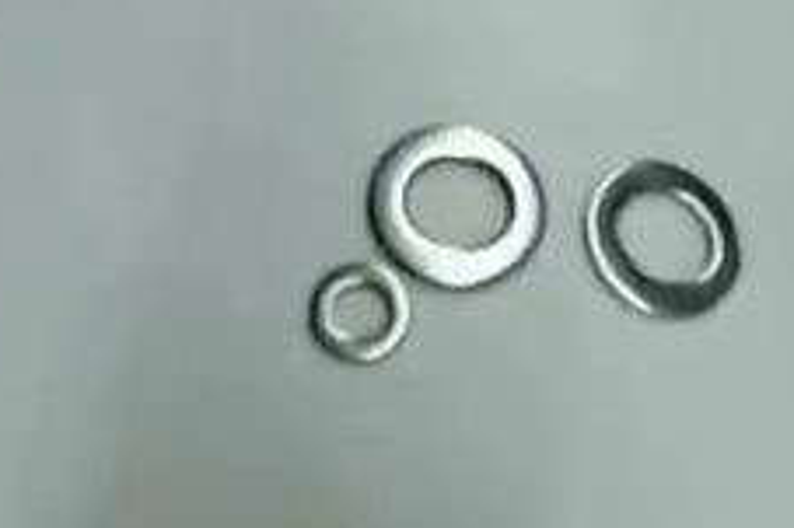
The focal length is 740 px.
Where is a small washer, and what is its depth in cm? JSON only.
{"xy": [351, 344], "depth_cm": 13.9}
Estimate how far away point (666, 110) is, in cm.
15.5
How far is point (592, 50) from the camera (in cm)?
16.0
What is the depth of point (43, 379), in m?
0.138
